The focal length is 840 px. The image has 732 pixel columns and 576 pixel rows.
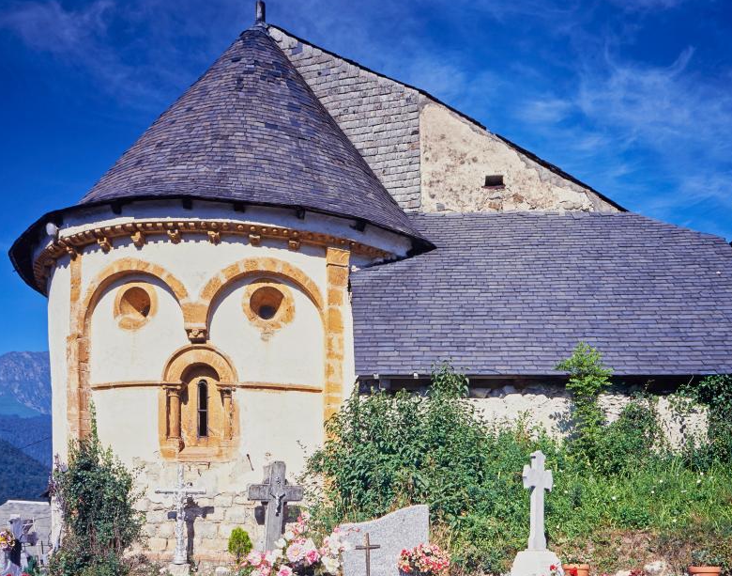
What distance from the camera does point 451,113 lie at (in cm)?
1862

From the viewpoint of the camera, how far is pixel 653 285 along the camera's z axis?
49.9 ft

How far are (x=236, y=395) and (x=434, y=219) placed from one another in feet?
20.5

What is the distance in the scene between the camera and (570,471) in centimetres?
1227

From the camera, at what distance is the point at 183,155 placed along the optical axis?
14.9m

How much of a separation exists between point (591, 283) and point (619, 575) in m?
6.97

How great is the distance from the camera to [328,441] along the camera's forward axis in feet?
44.1

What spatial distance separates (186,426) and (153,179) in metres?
4.13

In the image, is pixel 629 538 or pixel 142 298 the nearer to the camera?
pixel 629 538

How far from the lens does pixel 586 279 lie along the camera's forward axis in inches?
604

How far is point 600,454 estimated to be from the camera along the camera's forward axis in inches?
494

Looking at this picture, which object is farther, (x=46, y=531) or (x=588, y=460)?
(x=46, y=531)

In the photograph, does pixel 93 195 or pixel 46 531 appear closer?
pixel 93 195

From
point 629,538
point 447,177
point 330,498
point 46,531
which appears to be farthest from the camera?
point 46,531

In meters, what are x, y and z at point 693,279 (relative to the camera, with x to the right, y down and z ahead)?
(6.11, -0.16, 15.41)

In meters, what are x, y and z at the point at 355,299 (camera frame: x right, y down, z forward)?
(-0.18, 0.19, 14.40)

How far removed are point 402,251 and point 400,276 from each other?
31.8 inches

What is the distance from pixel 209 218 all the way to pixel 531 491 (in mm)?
6760

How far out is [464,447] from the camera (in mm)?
11836

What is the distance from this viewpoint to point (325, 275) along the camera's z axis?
14.3m

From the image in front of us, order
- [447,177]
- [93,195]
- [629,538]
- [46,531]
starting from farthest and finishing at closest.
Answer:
[46,531], [447,177], [93,195], [629,538]

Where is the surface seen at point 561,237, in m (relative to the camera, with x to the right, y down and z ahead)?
(3.96, -1.03, 16.87)

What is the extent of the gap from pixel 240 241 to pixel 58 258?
3624 millimetres
